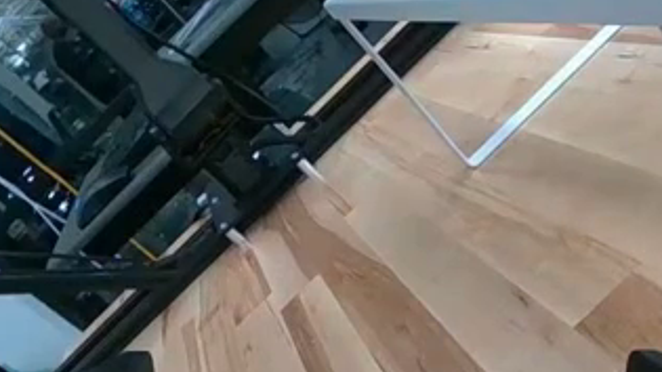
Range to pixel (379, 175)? 24.2in
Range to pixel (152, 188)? 44.1in
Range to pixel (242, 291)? 25.3in
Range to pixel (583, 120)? 17.5in
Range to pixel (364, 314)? 17.9in
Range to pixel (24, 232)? 138.2in
